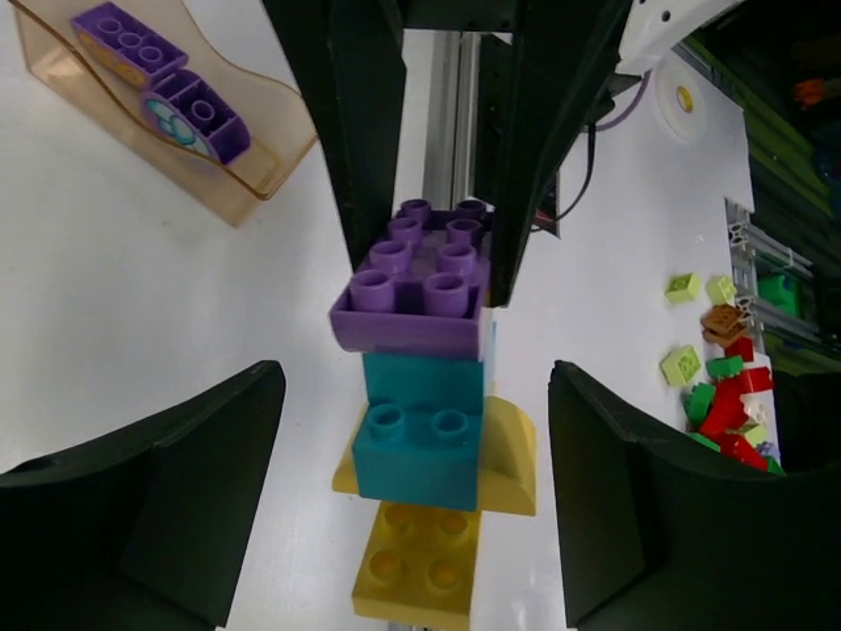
- the rounded purple brick near (444,289) lateral offset: Right by 1.1 centimeters.
